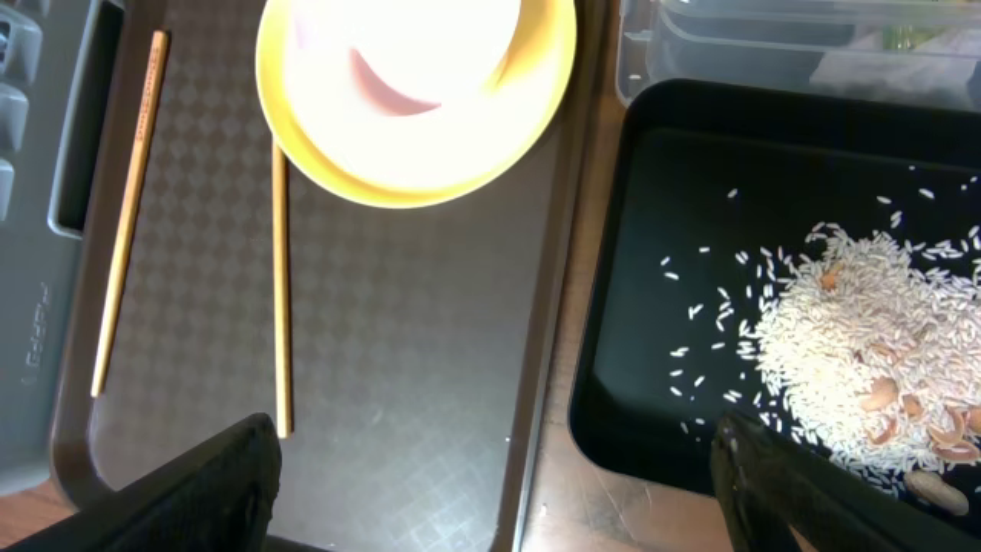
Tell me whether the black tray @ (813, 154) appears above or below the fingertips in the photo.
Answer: The black tray @ (813, 154) appears above the fingertips in the photo.
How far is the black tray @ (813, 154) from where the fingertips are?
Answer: The gap is 255 mm.
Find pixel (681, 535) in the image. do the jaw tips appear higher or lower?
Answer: The jaw tips are higher in the image.
